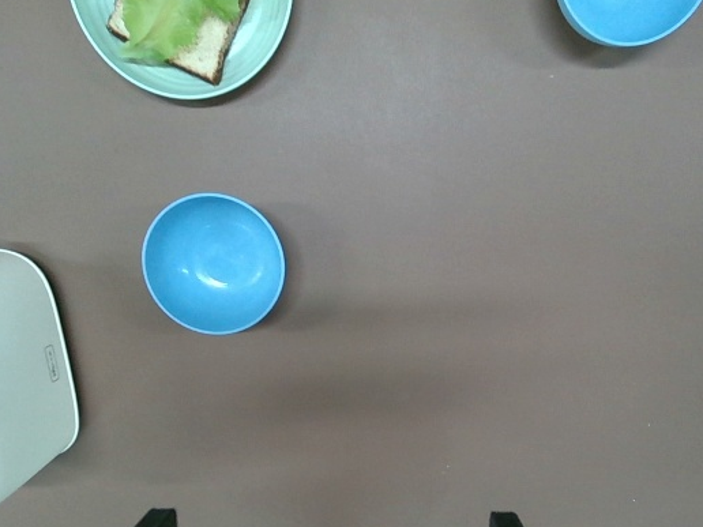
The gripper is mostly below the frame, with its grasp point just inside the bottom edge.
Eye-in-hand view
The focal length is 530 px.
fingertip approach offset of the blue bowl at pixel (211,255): 38 centimetres.
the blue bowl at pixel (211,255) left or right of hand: Left.
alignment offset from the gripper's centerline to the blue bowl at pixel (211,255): Left by 15 centimetres, up by 10 centimetres.
